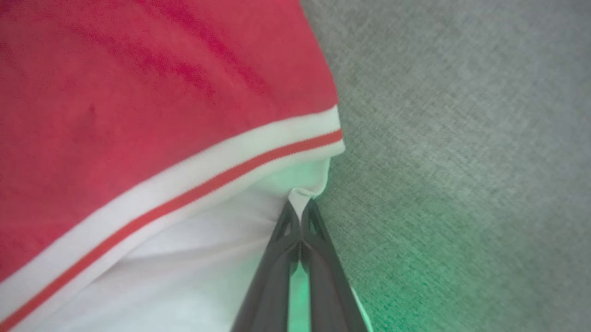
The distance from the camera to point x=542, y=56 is 3.2 inches.
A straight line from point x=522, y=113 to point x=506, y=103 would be 0.3 inches long.
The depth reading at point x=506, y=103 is 3.3 inches.
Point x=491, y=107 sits 3.3 inches from the camera.
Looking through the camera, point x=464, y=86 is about 3.3 inches away.
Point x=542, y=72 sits 3.2 inches from the camera.
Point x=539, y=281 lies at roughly 3.4 inches from the camera.
